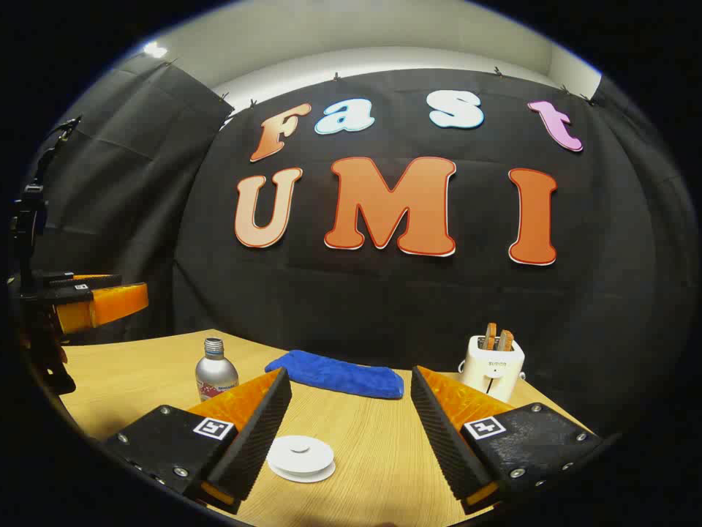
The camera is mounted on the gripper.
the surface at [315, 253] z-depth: 66.1 cm
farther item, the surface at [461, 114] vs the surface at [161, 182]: The surface at [161, 182]
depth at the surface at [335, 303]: 63.1 cm
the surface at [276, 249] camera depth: 71.4 cm
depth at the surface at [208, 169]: 93.5 cm
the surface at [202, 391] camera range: 21.3 cm
